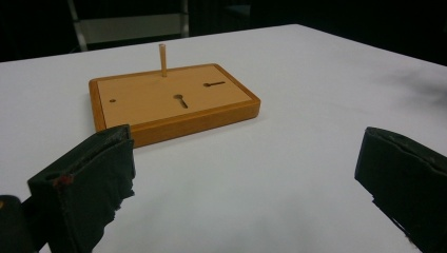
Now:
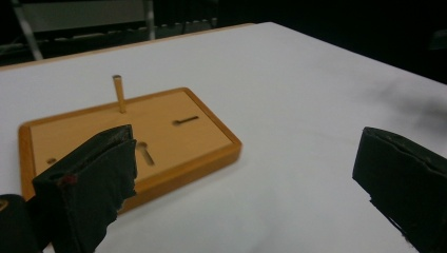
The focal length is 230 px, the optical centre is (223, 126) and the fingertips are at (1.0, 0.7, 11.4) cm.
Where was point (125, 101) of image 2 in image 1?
[166, 70]
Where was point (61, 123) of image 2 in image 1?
[118, 80]
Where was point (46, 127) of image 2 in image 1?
[108, 82]
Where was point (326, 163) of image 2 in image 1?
[336, 125]
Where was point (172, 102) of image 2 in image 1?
[204, 72]
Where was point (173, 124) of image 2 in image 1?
[204, 85]
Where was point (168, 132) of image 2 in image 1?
[199, 90]
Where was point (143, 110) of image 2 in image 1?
[181, 75]
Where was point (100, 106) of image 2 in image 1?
[148, 72]
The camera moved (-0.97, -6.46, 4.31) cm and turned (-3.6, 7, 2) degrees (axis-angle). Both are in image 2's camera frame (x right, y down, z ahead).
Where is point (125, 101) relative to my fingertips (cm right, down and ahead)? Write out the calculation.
Match in image 1: (166, 70)
Lens distortion: small
Corrected for the turn = (166, 70) rotated by (3.6, -7, -2) degrees = (131, 54)
Parallax in y = 54 - 101 = -47 px
Pixels from centre = 54 - 126 = -72 px
Depth = (focal length * move down - pixels from centre * move ahead) / parallax = (230 * (-6.46) - (-72) * 4.31) / (-47) = (-1485.8 - (-310.32)) / (-47) = -1175.48 / (-47) = 25.0 cm
Right of the camera = (x - centre x) * depth / focal length = (125 - 223) * 25.0 / 230 = -10.7 cm
Down from the camera = (y - centre y) * depth / focal length = (101 - 126) * 25.0 / 230 = -2.7 cm
From the fingertips = (right, down, depth) - fingertips = (-10.7, -2.7, 25.0) - (1.0, 0.7, 11.4) = (-11.7, -3.4, 13.6) cm
If I closed now, would that point be between the fingertips? no
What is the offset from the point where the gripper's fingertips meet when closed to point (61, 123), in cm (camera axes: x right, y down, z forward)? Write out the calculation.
Match in image 1: (118, 80)
Lens distortion: small
Corrected for the turn = (118, 80) rotated by (3.6, -7, -2) degrees = (78, 66)
Parallax in y = 66 - 123 = -57 px
Pixels from centre = 66 - 126 = -60 px
Depth = (focal length * move down - pixels from centre * move ahead) / parallax = (230 * (-6.46) - (-60) * 4.31) / (-57) = (-1485.8 - (-258.6)) / (-57) = -1227.2 / (-57) = 21.5 cm
Right of the camera ~ -15.3 cm
Down from the camera ~ -0.3 cm
From the fingertips = (right, down, depth) - fingertips = (-15.3, -0.3, 21.5) - (1.0, 0.7, 11.4) = (-16.3, -1.0, 10.1) cm
If I closed now, would that point be between the fingertips? no
